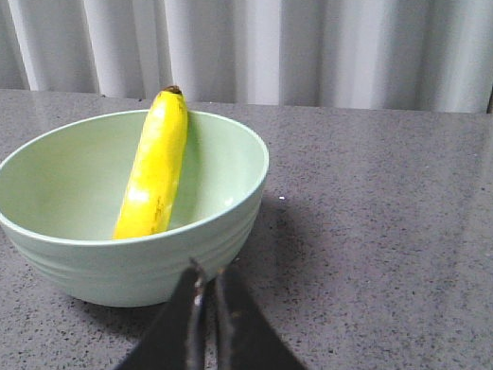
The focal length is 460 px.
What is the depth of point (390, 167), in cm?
49.7
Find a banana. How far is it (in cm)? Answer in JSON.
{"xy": [153, 168], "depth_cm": 36.9}
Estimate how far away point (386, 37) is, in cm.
59.3
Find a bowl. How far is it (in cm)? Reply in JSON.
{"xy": [89, 267], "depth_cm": 26.3}
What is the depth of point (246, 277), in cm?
35.9
